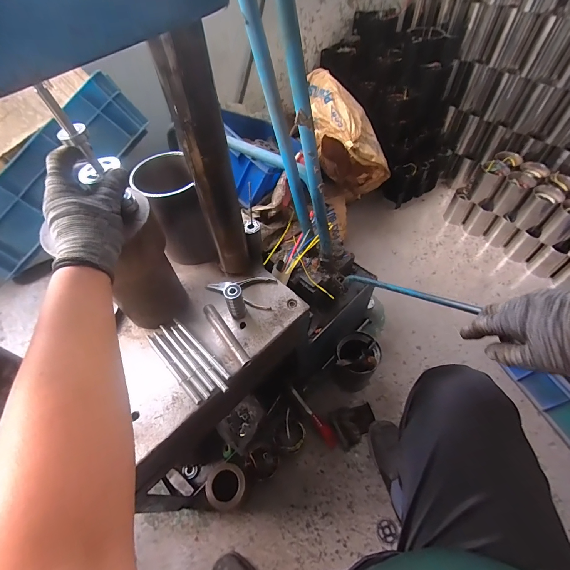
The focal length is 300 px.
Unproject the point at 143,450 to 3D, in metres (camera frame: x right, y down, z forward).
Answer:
(-0.211, 0.246, 0.453)

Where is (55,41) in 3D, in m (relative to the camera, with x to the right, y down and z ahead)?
(-0.165, -0.175, 0.218)

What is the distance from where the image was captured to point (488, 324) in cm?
36.5

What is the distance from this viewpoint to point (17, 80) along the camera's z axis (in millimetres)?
208

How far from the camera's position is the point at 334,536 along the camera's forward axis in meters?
0.725

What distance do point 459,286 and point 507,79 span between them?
31.23 inches

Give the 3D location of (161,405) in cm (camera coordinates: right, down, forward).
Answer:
(-20.0, 19.6, 49.3)

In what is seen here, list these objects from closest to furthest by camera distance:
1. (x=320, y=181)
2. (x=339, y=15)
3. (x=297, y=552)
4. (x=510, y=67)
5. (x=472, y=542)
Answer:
(x=472, y=542) < (x=320, y=181) < (x=297, y=552) < (x=510, y=67) < (x=339, y=15)

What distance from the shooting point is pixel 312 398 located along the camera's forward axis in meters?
0.918

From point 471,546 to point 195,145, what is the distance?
61.3cm

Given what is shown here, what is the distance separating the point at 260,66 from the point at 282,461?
0.870 meters

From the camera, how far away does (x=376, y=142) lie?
1.048 metres

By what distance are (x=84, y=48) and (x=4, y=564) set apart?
34.4 centimetres

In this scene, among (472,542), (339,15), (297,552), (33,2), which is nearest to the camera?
(33,2)

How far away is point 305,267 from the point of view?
74.8 cm

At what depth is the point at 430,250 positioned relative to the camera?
1228 mm

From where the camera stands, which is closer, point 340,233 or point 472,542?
point 472,542

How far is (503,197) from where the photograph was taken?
3.689 ft

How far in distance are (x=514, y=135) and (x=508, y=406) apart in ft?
4.035

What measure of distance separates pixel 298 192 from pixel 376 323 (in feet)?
1.961

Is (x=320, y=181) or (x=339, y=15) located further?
(x=339, y=15)

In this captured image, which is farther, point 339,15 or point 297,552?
point 339,15

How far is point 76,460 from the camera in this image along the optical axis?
0.702ft
